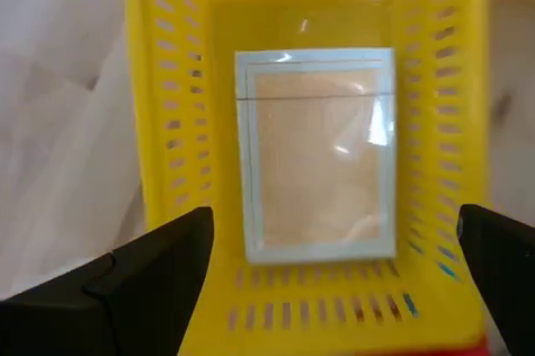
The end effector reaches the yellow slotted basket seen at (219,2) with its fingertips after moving 4.7 cm left, 6.4 cm up and 7.4 cm forward.
